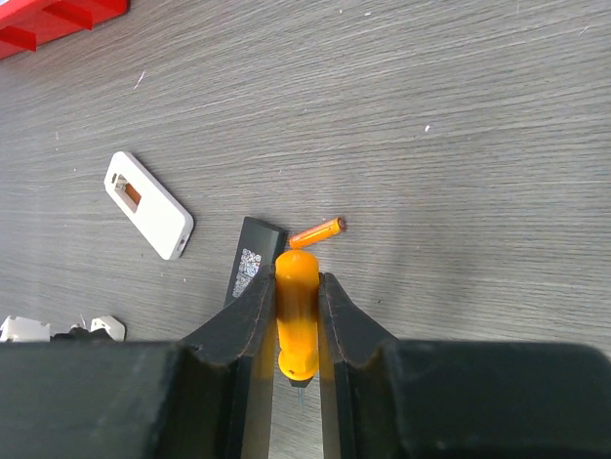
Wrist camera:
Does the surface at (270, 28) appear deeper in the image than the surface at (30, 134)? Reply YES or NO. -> NO.
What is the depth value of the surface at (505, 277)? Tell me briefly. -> Depth: 21.0 centimetres.
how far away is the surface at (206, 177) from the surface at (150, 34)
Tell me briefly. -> Close to 17.1 centimetres.
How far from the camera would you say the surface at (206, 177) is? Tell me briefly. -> Somewhere near 34.0 centimetres.
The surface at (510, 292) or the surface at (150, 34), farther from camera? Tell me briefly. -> The surface at (150, 34) is further.
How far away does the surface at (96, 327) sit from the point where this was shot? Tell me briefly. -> 40.4 centimetres or so.
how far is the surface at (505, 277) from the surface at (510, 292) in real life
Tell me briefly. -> It comes to 0.8 centimetres.
